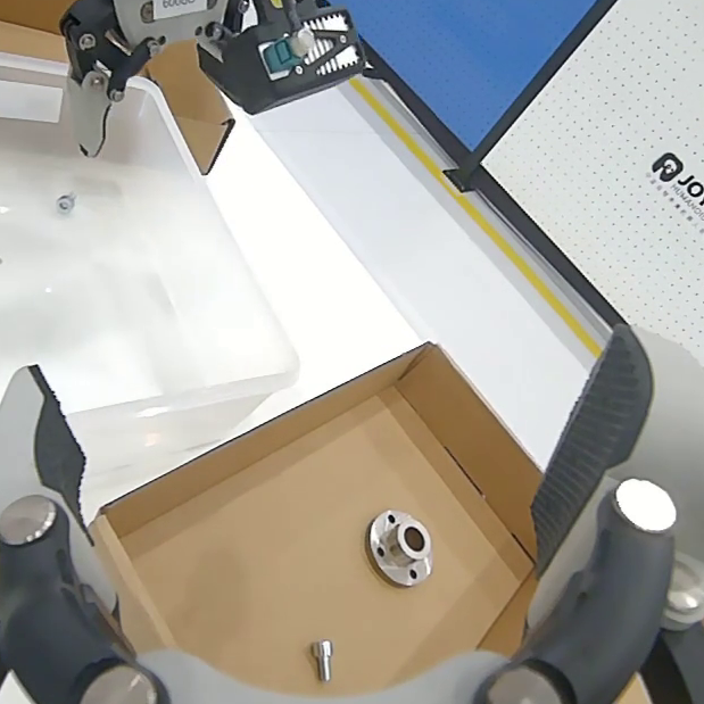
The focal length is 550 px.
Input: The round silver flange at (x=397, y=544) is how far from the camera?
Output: 14.7 inches.
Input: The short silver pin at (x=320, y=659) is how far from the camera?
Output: 12.3 inches.
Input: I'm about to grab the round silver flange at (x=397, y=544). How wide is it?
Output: 1.8 inches.
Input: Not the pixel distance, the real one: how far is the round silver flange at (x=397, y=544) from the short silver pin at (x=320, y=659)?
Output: 3.5 inches.
